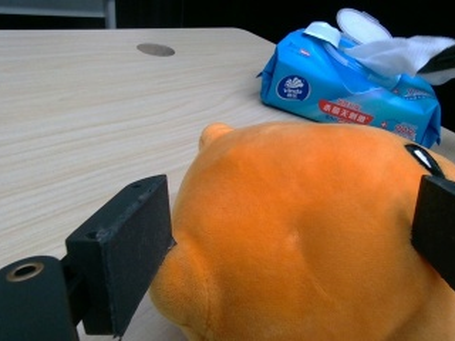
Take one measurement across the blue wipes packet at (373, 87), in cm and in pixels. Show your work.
Actual size: about 19.1 cm
Endpoints: (267, 63), (439, 103)
Size in pixels = sqrt((439 - 267)^2 + (103 - 63)^2) = 177 px
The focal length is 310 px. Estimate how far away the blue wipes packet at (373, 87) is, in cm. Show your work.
Distance from the camera = focal length * actual size / size in pixels = 310 * 19.1 / 177 = 33.5 cm
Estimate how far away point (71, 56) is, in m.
0.35
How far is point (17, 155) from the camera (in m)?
0.21
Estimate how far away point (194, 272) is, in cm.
9.2
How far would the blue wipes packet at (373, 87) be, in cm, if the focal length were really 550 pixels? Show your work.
Distance from the camera = focal length * actual size / size in pixels = 550 * 19.1 / 177 = 59.4 cm
